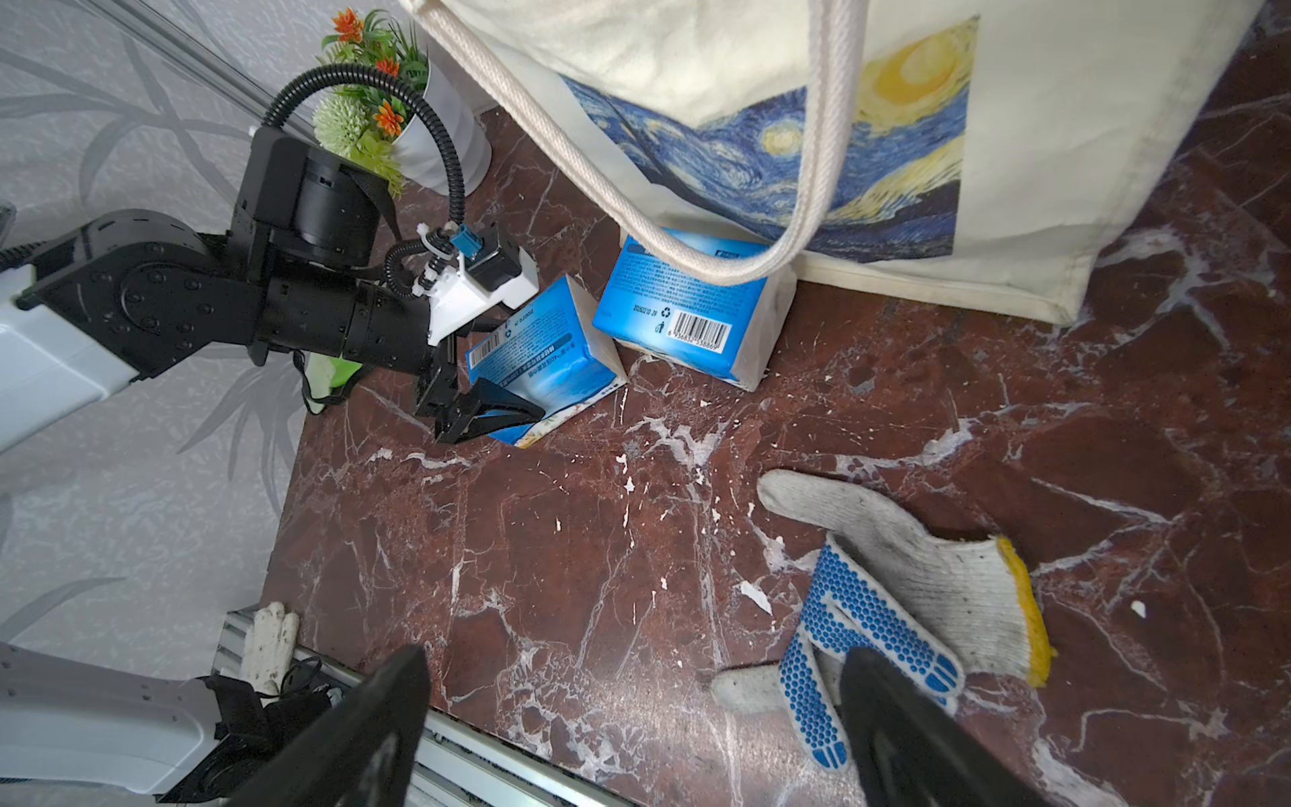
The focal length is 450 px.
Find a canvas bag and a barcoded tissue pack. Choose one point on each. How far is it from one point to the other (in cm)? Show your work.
Canvas bag: pixel (979, 141), depth ~ 18.7 cm
Barcoded tissue pack: pixel (706, 326), depth ~ 32.2 cm
Gap across the image ~ 10.3 cm
Depth gap = 32.2 - 18.7 = 13.5 cm
Total distance = sqrt(gap across the image**2 + depth gap**2) = sqrt(10.3**2 + 13.5**2) = 17.0 cm
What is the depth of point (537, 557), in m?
0.436
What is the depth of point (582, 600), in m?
0.402
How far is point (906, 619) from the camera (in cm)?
27.2
